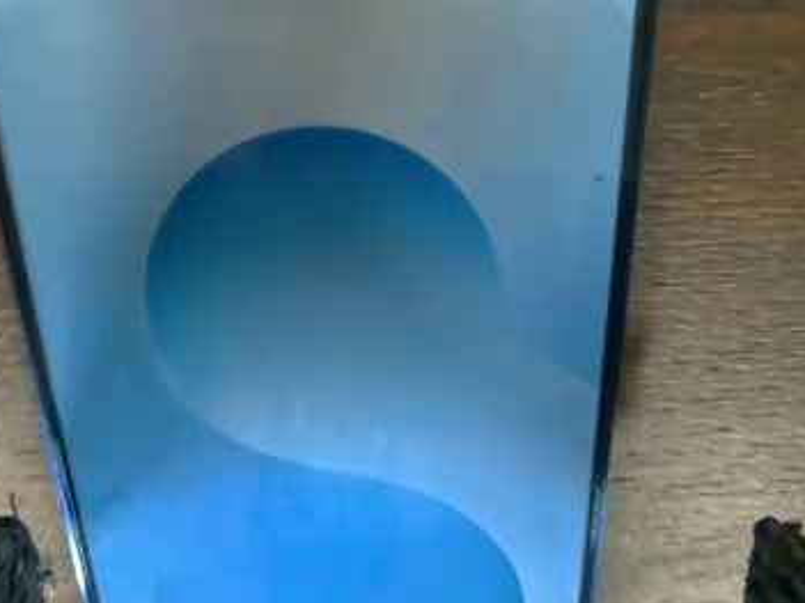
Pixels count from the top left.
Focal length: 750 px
- tip-to-smartphone at (310, 79) offset: 1.0 cm left / 5.8 cm up / 1.5 cm forward
